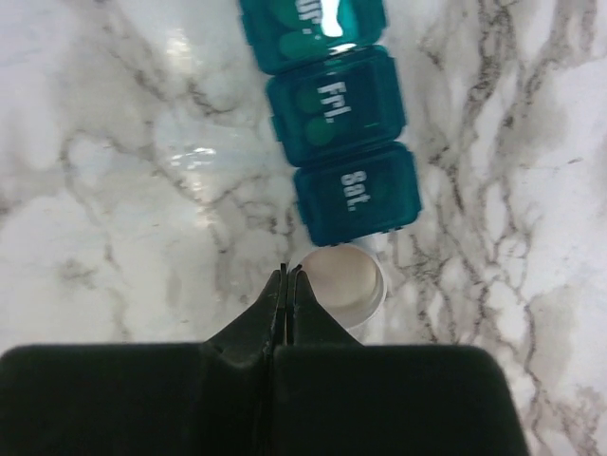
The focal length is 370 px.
does pixel (363,296) exceed 3.4 inches in distance from the camera
(yes/no)

yes

does pixel (137,38) exceed 4 inches in distance from the camera
(yes/no)

yes

does pixel (127,218) exceed 3 inches in distance from the camera
(yes/no)

yes

does pixel (531,296) exceed 14 inches in distance from the camera
(yes/no)

no

does pixel (102,105) exceed 7 inches in distance from the camera
(yes/no)

no

does pixel (554,273) exceed 5 inches in distance from the camera
(yes/no)

yes

Give me the range from the camera to pixel (148,121). Answer in a sentence.

The camera's distance to pixel (148,121) comes out to 5 inches.

